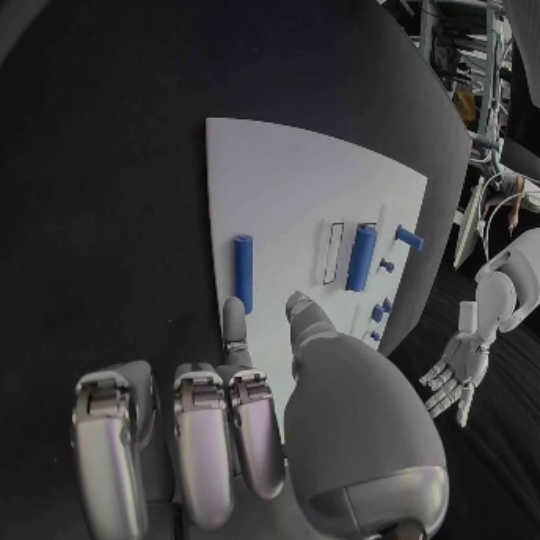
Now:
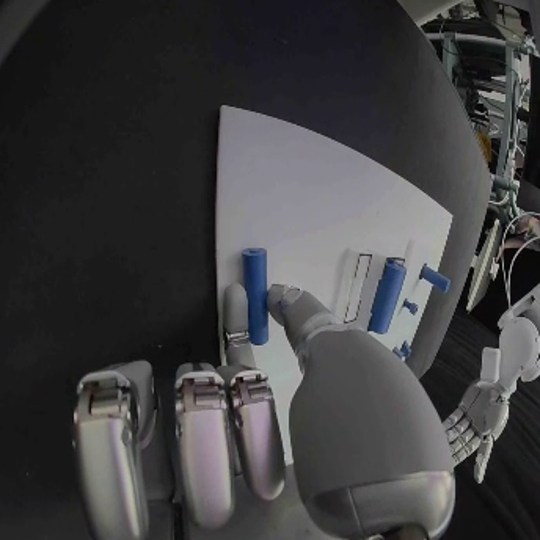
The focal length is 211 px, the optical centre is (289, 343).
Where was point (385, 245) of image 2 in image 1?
[359, 213]
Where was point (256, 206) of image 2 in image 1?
[243, 197]
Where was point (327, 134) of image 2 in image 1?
[299, 126]
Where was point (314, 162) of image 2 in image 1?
[289, 152]
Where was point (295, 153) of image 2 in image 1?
[273, 147]
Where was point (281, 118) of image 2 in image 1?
[259, 120]
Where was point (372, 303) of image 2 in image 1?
[348, 265]
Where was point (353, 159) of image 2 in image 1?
[325, 143]
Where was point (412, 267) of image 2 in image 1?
[385, 230]
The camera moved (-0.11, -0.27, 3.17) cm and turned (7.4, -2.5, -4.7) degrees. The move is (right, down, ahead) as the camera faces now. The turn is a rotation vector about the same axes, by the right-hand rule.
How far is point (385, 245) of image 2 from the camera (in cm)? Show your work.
Match in image 1: (359, 213)
Lens distortion: too large to triangulate
Depth ≈ 20.0 cm
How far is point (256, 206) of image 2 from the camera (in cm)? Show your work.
Match in image 1: (243, 197)
Lens distortion: too large to triangulate
Depth ≈ 11.3 cm
